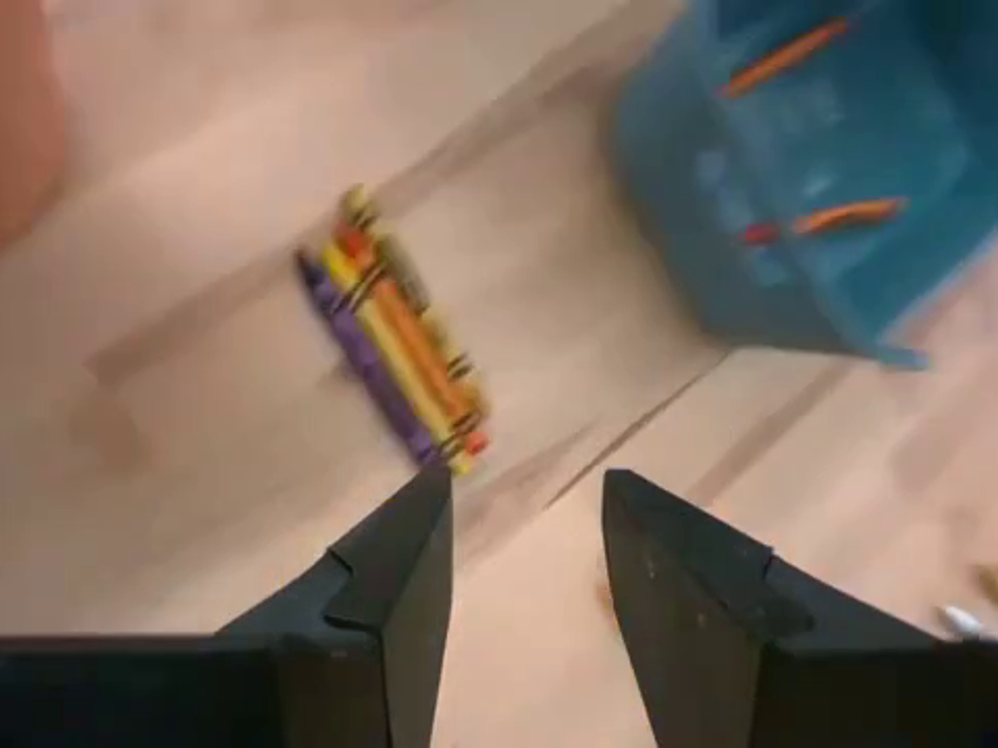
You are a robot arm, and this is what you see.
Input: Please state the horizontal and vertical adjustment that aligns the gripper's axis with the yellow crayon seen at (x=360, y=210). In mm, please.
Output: left by 48 mm, up by 31 mm
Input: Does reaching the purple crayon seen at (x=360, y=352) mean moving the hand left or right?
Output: left
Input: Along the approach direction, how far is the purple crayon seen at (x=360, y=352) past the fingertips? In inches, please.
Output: 4.7 in
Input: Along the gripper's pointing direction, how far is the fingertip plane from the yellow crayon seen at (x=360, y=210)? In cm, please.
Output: 13.9 cm
